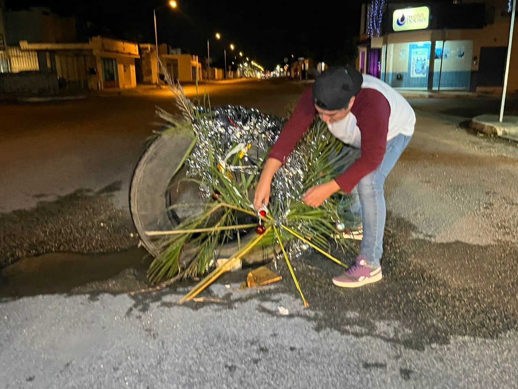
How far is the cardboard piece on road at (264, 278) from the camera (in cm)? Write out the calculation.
Opposite edges: (247, 286), (280, 276)
Real size ≈ 24.1 cm
Size in the image = √((280 - 247)² + (286 - 276)²) = 34 px
Focal length ≈ 460 px
Distance = focal length · real size / size in the image = 460 · 24.1 / 34 = 326.1 cm
